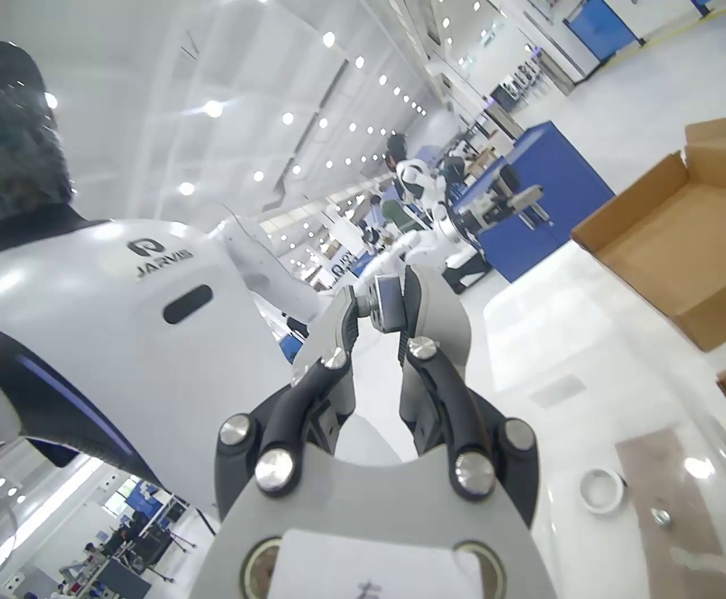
Prompt: Is point (295, 253) less than 1000 cm out from the lens? Yes or no?
Response: Yes

Prompt: Where along the depth axis is point (120, 282), counting from the camera in cm?
Response: Around 26.1 cm

Prompt: Which would the camera see as farther away: point (484, 81) or point (625, 350)?
Response: Point (484, 81)

Prompt: Tell me how far into the scene point (93, 357) sits, measured from the camera. Measure in cm.
Response: Around 23.5 cm

Prompt: Compute the norm of the vector from point (450, 545) to point (295, 253). Measure in cm.
Response: Around 605.8 cm

Prompt: Tell me how far into the scene point (450, 545) sits, measured from the camera. Measure in cm.
Response: Around 4.8 cm

Prompt: At what distance from the camera does point (316, 28) appear in cm?
Response: Around 375.9 cm

